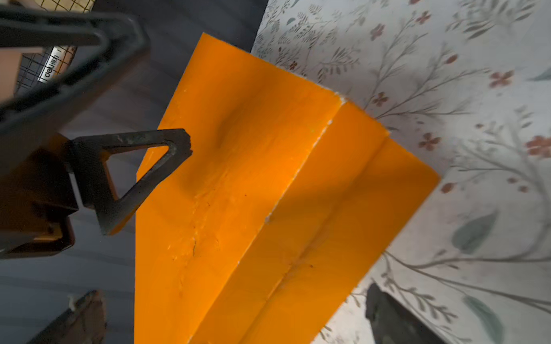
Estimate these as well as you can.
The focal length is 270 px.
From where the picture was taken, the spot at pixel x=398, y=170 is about 18.0 cm away.
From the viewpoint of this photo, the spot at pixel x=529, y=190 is 17.2 cm away.
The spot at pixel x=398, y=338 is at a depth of 8.8 cm.
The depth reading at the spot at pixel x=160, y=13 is 45.6 cm.
